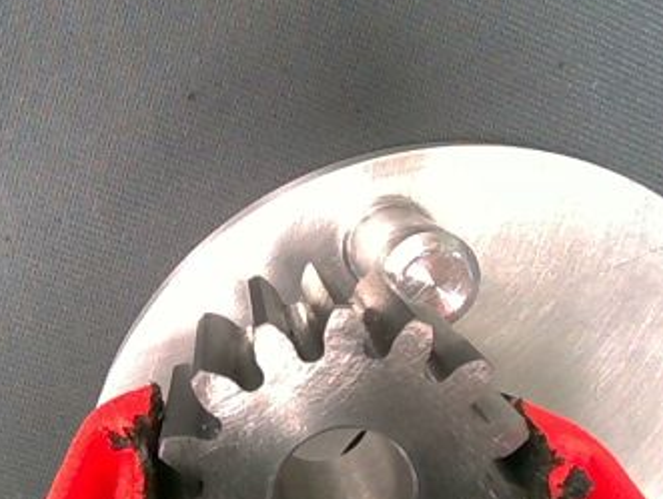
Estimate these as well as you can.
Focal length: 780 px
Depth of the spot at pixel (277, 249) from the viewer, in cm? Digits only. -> 12.5
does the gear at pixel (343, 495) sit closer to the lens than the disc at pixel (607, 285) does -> yes
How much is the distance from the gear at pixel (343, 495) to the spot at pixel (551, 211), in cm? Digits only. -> 6.4
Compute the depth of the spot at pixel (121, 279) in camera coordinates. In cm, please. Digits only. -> 13.3
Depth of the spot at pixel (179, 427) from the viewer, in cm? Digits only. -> 8.3
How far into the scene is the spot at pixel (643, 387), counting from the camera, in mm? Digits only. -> 145
